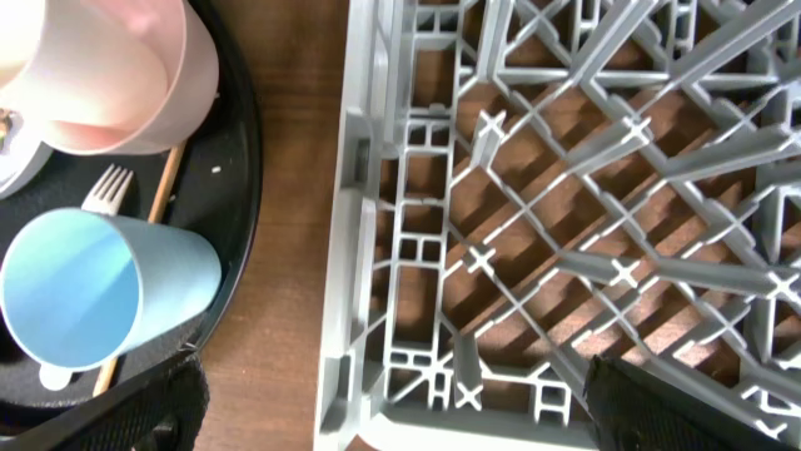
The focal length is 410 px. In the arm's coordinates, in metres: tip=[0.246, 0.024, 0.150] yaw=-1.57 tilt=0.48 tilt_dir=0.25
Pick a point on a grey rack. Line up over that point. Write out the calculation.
Grey rack: at (426, 251)
Going straight down, the gripper lands at: (431, 291)
Gap right in the picture ≈ -0.003 m
Gap up in the picture ≈ 0.025 m
Picture right, in the arm's axes = (cos(yaw), sin(yaw)) = (cos(-1.57), sin(-1.57)) = (0.001, -1.000)
Picture up, in the arm's axes = (-sin(yaw), cos(yaw)) = (1.000, 0.001)
Move = gap right * picture right + gap up * picture up = -0.003 * (0.001, -1.000) + 0.025 * (1.000, 0.001) = (0.025, 0.003) m
New position = tip + move = (0.246, 0.024) + (0.025, 0.003) = (0.271, 0.027) m
Distance to move = sqrt(0.025^2 + 0.003^2) = 0.025 m
Lined up before the move (within 0.02 m)? 0.025 >= 0.02, so no
